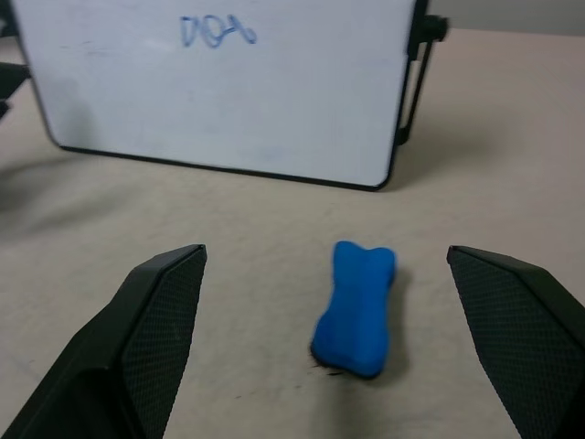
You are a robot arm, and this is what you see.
Taking depth into account, what's the distance between the eraser at (356, 306) and the point at (408, 360)? In meters, please. Answer: 0.032
Need the closer of the point at (124, 283) and the point at (405, 313) to the camera. Answer: point at (124, 283)
Let me know the depth of the eraser at (356, 306). In meters, please. Answer: 0.169
